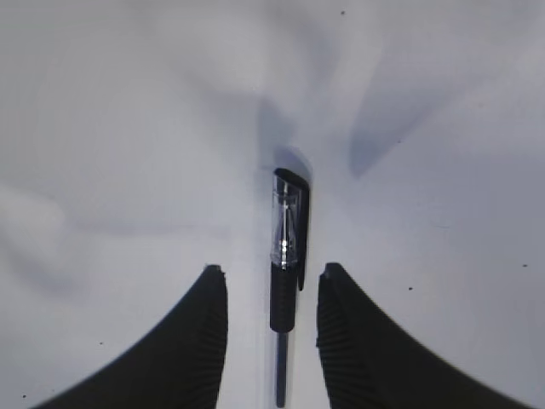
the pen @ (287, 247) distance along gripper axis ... 3.0cm
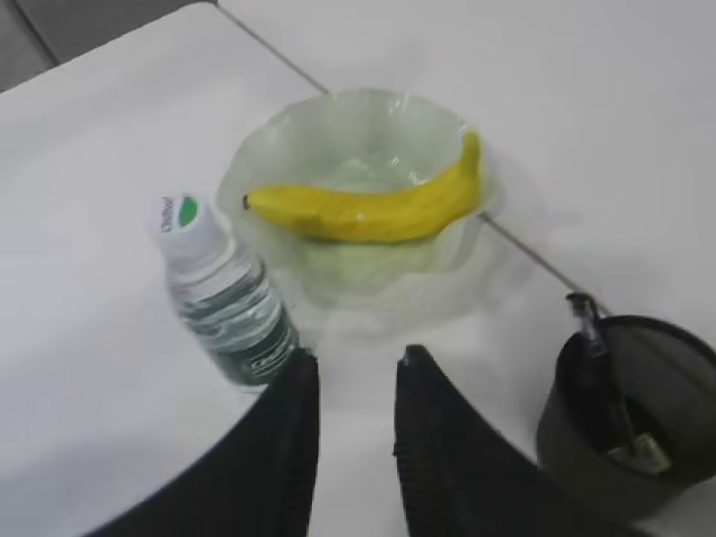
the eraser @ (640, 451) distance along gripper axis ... 14.3cm
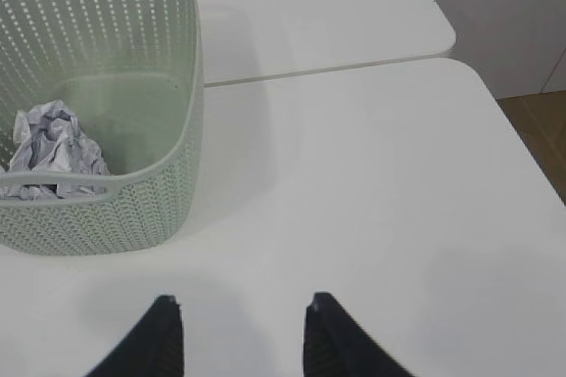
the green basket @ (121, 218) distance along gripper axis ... 14.9cm
